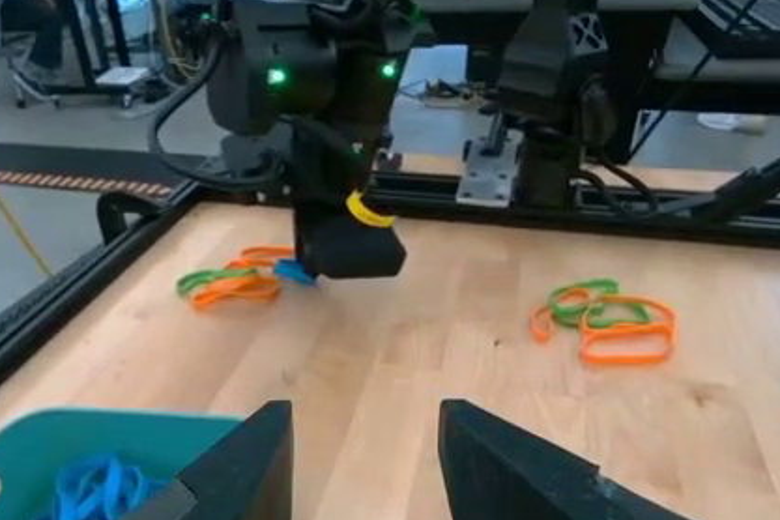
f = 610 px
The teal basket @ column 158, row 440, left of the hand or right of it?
left
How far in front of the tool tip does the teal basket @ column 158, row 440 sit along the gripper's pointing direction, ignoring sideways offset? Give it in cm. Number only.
17.9
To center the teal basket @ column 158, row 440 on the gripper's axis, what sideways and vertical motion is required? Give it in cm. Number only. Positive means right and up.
(-9.0, -10.5)
